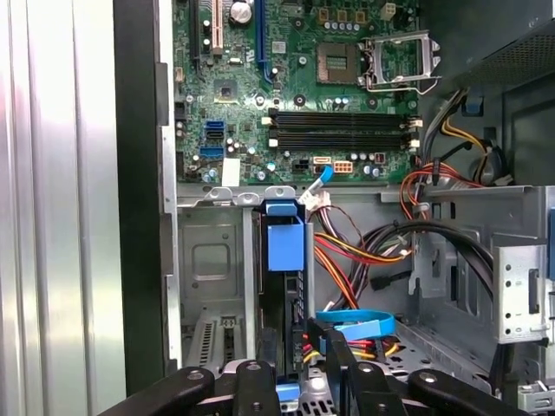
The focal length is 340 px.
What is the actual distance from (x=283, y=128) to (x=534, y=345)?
0.255 meters

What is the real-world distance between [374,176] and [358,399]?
276 mm

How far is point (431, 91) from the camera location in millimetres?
352

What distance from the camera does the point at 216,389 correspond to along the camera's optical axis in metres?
0.105

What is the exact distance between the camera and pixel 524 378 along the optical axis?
230mm

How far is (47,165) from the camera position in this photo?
323 mm

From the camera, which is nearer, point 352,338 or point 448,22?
point 352,338

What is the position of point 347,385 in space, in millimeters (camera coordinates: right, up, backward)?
(22, -54, -107)

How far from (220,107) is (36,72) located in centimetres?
17.6

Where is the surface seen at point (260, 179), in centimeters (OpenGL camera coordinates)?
(-1.6, 3.1, -33.0)

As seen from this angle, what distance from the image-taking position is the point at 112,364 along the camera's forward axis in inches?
13.19

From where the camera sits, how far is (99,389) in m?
0.334

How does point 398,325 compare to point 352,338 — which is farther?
point 398,325

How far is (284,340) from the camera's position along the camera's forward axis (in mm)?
200

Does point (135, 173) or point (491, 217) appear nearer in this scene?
point (135, 173)

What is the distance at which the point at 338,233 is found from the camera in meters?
0.324

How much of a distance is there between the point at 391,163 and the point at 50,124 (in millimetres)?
334

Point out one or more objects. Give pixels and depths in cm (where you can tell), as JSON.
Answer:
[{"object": "motherboard", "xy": [296, 95], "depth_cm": 33.2}, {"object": "coloured cables", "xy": [363, 260]}]
